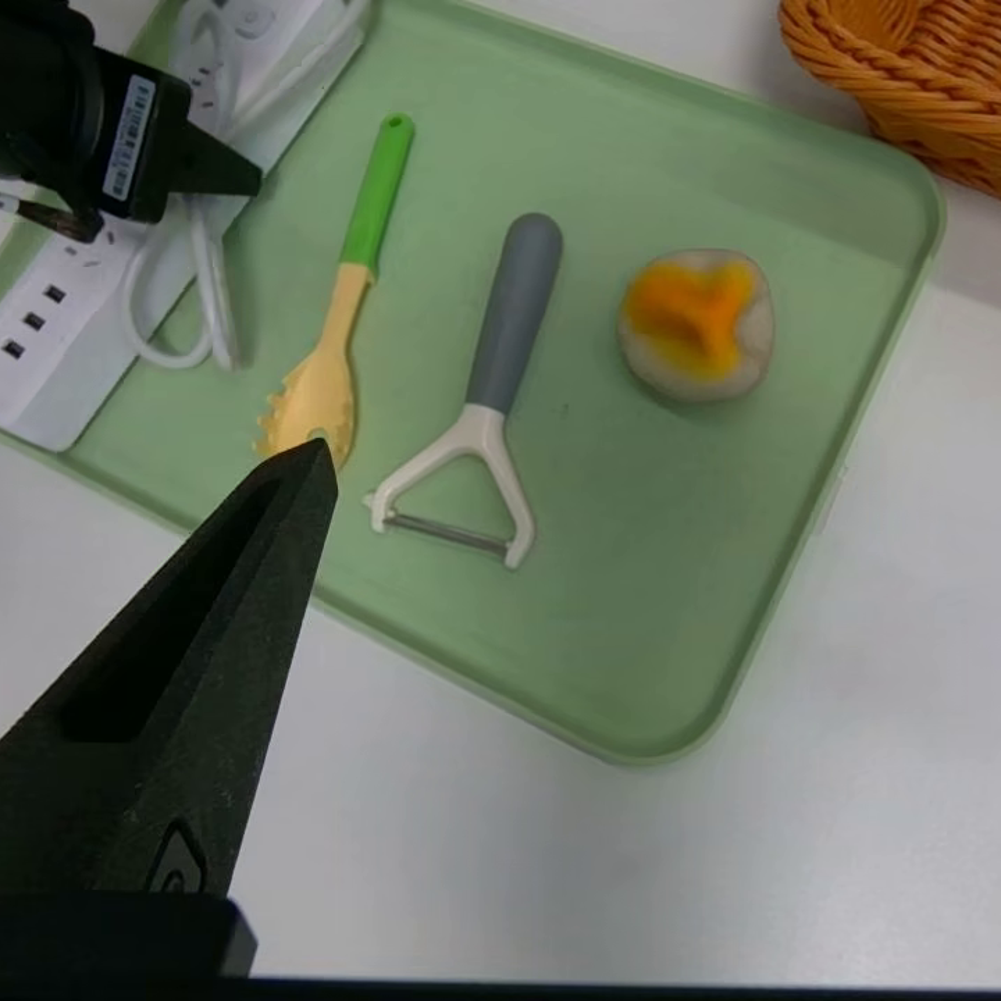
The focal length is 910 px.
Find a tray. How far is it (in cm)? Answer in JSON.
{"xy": [599, 641], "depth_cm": 34.4}
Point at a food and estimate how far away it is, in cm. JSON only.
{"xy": [698, 314], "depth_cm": 32.3}
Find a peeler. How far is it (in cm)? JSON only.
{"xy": [531, 241], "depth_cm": 36.5}
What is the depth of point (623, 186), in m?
0.390
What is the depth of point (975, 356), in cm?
35.4
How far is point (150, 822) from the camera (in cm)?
7.1
